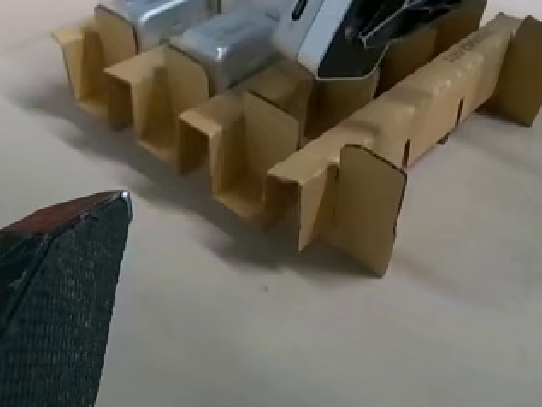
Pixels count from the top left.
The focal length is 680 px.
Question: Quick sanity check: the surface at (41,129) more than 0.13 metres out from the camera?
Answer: yes

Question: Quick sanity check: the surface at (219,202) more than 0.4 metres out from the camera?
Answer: no

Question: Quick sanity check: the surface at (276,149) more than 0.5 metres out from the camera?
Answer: no

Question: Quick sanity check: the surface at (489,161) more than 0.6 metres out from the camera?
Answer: no

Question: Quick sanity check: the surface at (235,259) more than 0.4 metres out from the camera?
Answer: no

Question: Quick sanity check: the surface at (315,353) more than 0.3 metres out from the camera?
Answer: no

